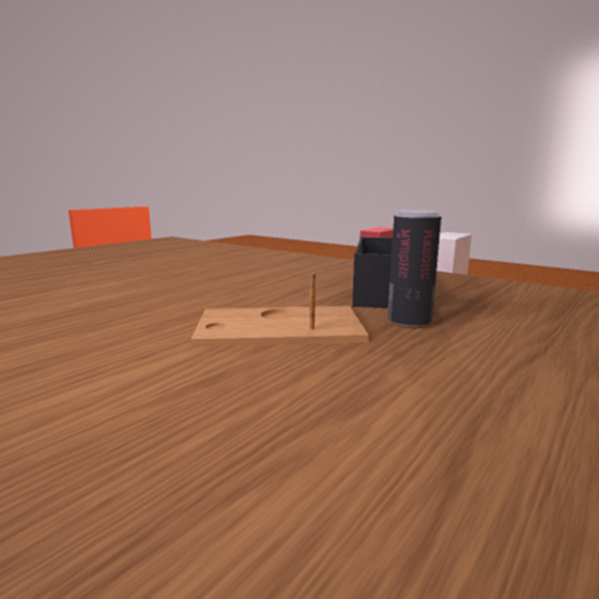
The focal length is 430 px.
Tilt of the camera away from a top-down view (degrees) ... 74 deg
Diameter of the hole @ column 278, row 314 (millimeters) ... 43 mm
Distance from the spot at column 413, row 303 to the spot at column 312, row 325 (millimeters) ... 120 mm
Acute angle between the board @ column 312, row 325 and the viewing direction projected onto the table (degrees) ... 86 deg
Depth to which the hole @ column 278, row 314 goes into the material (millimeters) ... 6 mm
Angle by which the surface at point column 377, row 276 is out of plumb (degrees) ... 0 deg
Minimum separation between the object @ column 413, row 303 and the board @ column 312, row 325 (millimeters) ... 39 mm
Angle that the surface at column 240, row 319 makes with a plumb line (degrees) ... 90 deg
